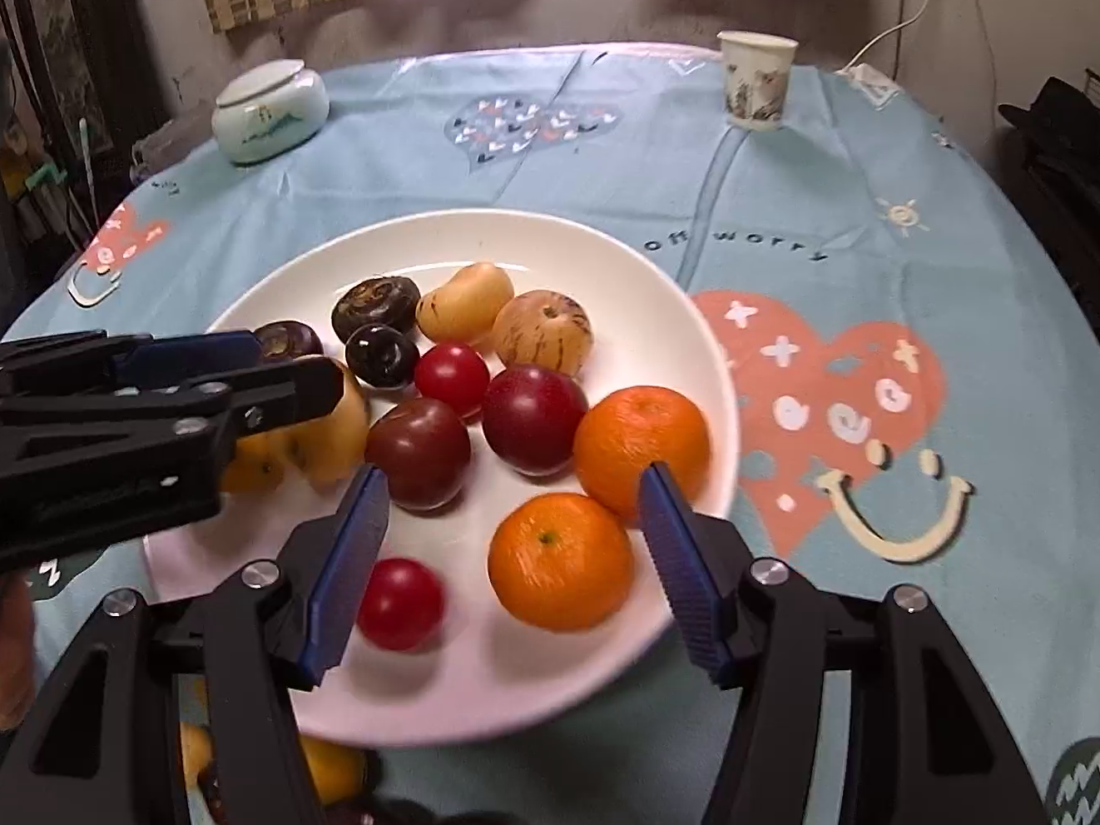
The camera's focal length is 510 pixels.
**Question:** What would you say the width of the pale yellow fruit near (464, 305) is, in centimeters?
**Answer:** 2.9 centimeters

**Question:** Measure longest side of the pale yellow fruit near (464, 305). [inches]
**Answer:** 1.8 inches

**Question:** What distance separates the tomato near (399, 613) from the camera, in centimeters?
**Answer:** 13.8 centimeters

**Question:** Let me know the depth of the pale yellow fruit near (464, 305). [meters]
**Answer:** 0.219 meters

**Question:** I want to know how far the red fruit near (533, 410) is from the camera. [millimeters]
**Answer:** 174 millimeters

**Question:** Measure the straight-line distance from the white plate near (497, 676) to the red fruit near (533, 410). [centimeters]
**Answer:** 9.1 centimeters

